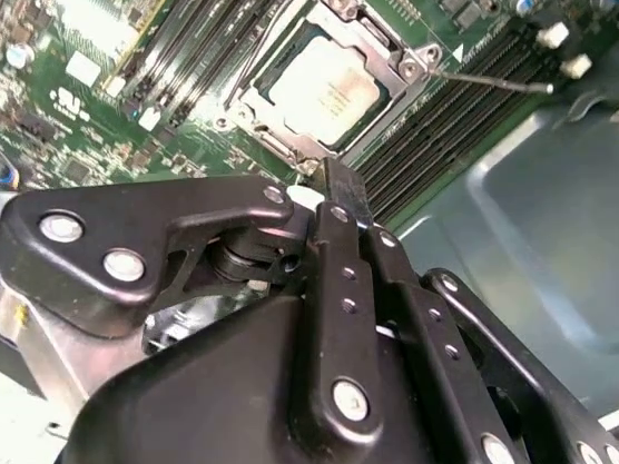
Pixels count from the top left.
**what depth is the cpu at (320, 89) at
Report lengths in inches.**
8 inches

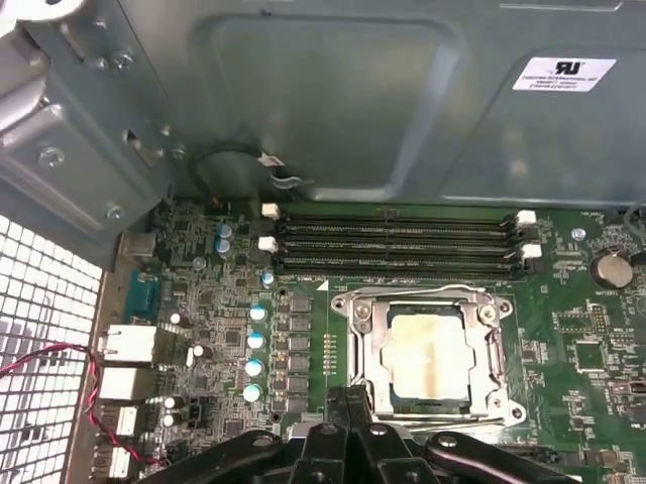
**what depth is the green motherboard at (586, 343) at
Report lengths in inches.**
9 inches

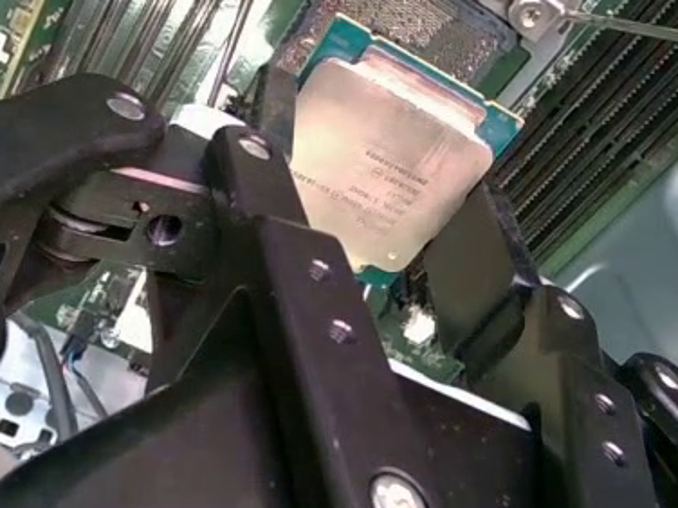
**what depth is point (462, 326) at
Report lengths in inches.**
5 inches

